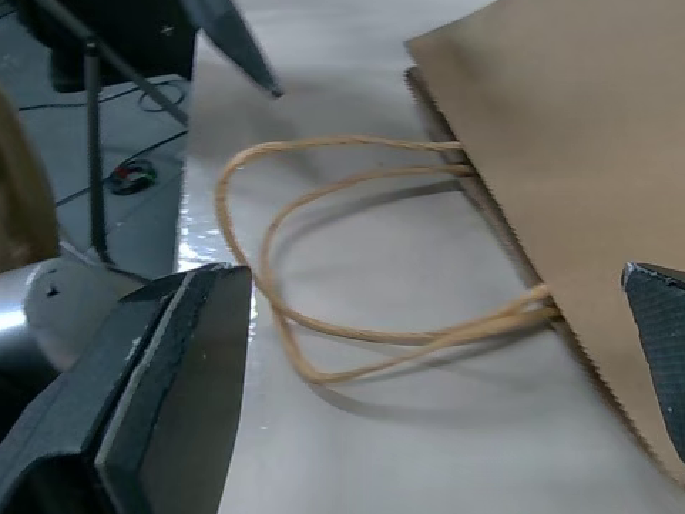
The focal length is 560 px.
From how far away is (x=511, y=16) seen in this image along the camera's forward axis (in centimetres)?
22.5

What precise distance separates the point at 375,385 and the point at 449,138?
11.6 centimetres

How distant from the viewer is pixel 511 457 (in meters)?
0.153

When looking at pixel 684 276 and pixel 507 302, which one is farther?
pixel 507 302

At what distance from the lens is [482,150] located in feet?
0.675

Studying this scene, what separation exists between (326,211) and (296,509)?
0.107 m

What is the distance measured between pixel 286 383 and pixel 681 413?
116 millimetres

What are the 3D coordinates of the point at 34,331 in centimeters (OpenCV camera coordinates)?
(-15.1, 3.6, 28.7)

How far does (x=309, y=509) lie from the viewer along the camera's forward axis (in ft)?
0.494

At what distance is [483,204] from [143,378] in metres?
0.169

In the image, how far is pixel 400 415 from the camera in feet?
0.540

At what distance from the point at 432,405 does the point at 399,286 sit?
4.3 cm

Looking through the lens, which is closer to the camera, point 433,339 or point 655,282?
point 655,282

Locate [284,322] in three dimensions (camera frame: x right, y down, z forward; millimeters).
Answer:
(-19, 21, 189)

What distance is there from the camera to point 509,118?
20.5cm

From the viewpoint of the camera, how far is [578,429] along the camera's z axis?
156 mm

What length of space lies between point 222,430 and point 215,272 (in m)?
0.023

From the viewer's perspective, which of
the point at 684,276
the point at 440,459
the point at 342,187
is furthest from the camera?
the point at 342,187

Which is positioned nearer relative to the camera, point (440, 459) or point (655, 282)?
point (655, 282)

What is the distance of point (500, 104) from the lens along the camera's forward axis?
8.24 inches

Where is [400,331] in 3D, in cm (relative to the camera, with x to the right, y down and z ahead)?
(1.9, 2.4, 18.2)

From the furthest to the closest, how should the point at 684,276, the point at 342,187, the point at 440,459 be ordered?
the point at 342,187
the point at 440,459
the point at 684,276

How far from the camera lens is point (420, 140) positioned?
0.787 ft
